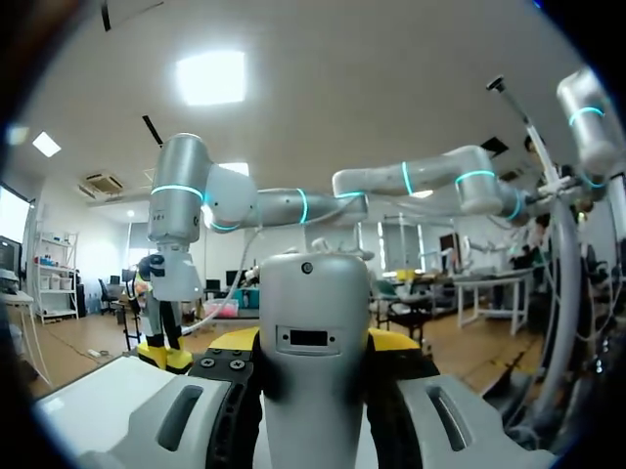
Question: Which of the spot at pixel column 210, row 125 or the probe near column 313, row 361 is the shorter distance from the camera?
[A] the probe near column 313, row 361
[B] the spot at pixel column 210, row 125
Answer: A

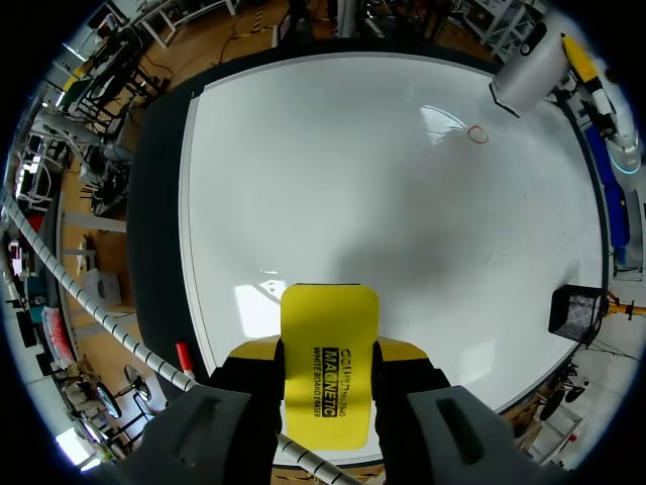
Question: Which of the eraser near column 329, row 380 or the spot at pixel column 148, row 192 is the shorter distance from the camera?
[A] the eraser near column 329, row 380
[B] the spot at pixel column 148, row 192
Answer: A

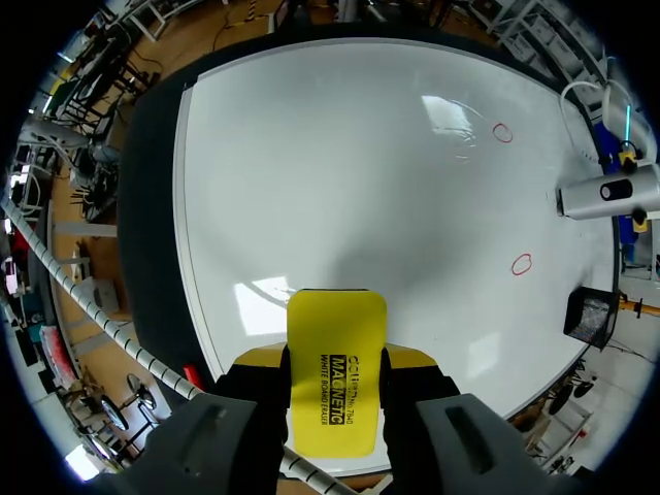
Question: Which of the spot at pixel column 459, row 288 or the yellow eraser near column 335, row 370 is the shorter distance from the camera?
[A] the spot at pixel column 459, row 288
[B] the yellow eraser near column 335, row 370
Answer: B

